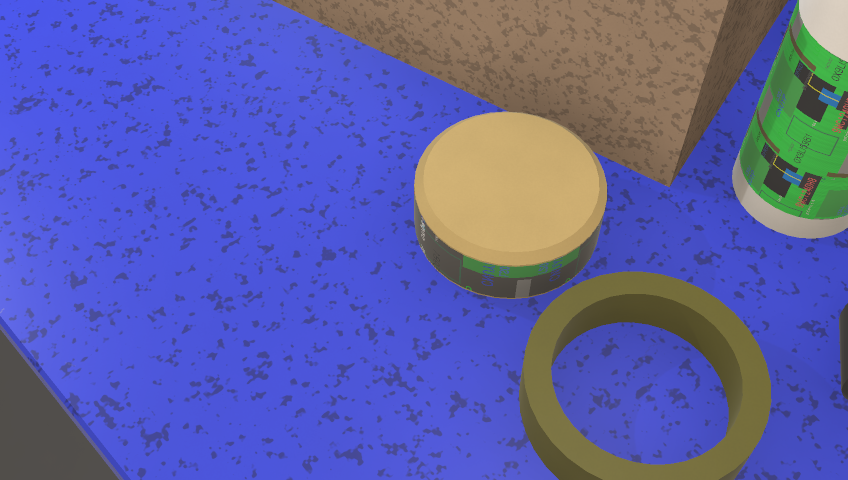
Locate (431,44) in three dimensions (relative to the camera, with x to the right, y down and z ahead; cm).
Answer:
(0.4, -9.7, 53.4)

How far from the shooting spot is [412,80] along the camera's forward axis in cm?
55.0

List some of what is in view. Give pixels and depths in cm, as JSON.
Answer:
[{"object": "can", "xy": [508, 204], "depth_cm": 46.3}]

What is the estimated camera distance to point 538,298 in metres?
0.477

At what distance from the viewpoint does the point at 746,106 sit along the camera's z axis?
0.541 metres

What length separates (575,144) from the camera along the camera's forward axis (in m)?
0.482

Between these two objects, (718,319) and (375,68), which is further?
(375,68)

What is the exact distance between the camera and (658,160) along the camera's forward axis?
0.503 metres

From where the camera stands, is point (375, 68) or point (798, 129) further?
point (375, 68)

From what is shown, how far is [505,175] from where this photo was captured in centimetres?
47.2

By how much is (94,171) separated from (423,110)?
0.534 ft

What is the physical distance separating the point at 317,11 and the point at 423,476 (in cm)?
26.1

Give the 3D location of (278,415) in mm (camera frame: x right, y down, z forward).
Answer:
(-60, 73, 445)

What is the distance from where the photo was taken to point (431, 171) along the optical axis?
47.3 centimetres

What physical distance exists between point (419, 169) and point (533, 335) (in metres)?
0.092

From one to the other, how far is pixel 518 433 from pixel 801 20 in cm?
19.9

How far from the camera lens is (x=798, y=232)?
0.493 metres
